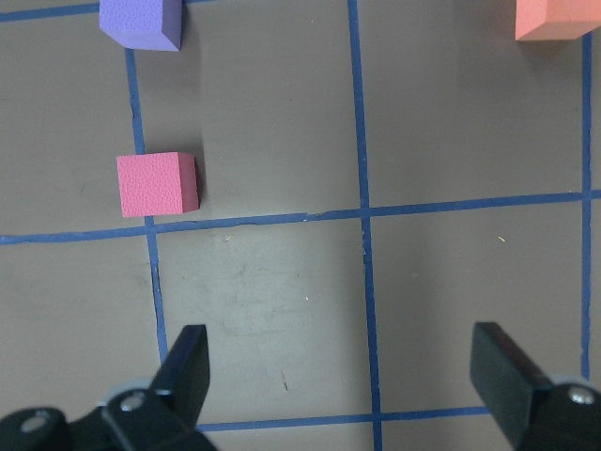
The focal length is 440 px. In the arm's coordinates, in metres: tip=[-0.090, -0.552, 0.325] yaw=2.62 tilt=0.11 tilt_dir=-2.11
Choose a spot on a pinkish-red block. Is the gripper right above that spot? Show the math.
Pinkish-red block: pixel (157, 182)
Where the gripper would land: (325, 229)
Error right in the image ≈ -0.163 m
Error up in the image ≈ 0.054 m
Image right, in the arm's axes = (cos(yaw), sin(yaw)) = (cos(2.62), sin(2.62)) = (-0.867, 0.498)
Image up, in the arm's axes = (-sin(yaw), cos(yaw)) = (-0.498, -0.867)
Move = error right · image right + error up · image up = -0.163 · (-0.867, 0.498) + 0.054 · (-0.498, -0.867) = (0.114, -0.128) m
New position = tip + move = (-0.090, -0.552) + (0.114, -0.128) = (0.024, -0.680) m
Length of the move = √(0.114² + (-0.128)²) = 0.171 m
Lined up (within 0.02 m)? 0.171 ≥ 0.02, so no
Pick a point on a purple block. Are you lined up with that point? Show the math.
Purple block: pixel (141, 23)
Where the gripper would land: (325, 229)
Error right in the image ≈ -0.167 m
Error up in the image ≈ 0.199 m
Image right, in the arm's axes = (cos(yaw), sin(yaw)) = (cos(2.62), sin(2.62)) = (-0.867, 0.498)
Image up, in the arm's axes = (-sin(yaw), cos(yaw)) = (-0.498, -0.867)
Move = error right · image right + error up · image up = -0.167 · (-0.867, 0.498) + 0.199 · (-0.498, -0.867) = (0.046, -0.256) m
New position = tip + move = (-0.090, -0.552) + (0.046, -0.256) = (-0.044, -0.808) m
Length of the move = √(0.046² + (-0.256)²) = 0.260 m
Lined up (within 0.02 m)? 0.260 ≥ 0.02, so no
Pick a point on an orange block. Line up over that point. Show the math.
Orange block: pixel (541, 19)
Where the gripper would land: (325, 229)
Error right in the image ≈ 0.201 m
Error up in the image ≈ 0.200 m
Image right, in the arm's axes = (cos(yaw), sin(yaw)) = (cos(2.62), sin(2.62)) = (-0.867, 0.498)
Image up, in the arm's axes = (-sin(yaw), cos(yaw)) = (-0.498, -0.867)
Move = error right · image right + error up · image up = 0.201 · (-0.867, 0.498) + 0.200 · (-0.498, -0.867) = (-0.274, -0.073) m
New position = tip + move = (-0.090, -0.552) + (-0.274, -0.073) = (-0.364, -0.625) m
Length of the move = √((-0.274)² + (-0.073)²) = 0.284 m
Already lined up (within 0.02 m)? 0.284 ≥ 0.02, so no
